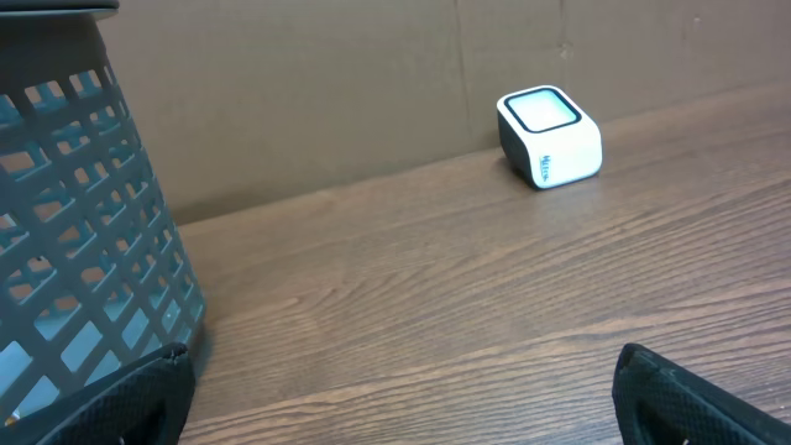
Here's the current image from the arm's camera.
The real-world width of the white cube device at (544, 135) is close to 11.5 centimetres.
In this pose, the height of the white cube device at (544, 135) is 8.7 centimetres.
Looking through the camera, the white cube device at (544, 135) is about 46.6 centimetres away.
